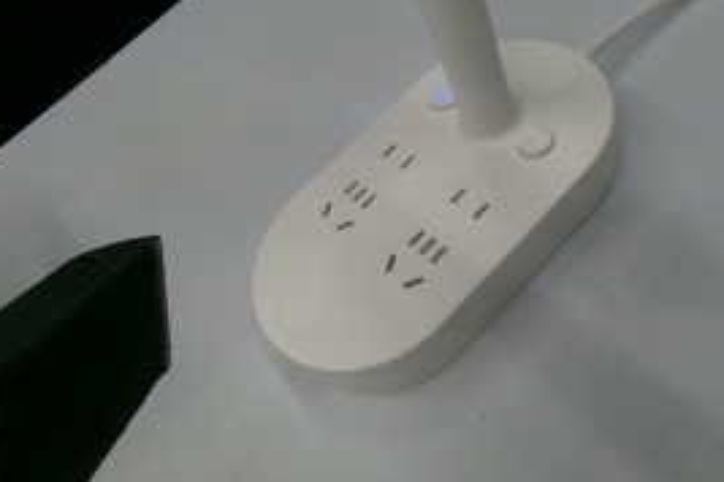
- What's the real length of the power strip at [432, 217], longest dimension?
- around 175 mm
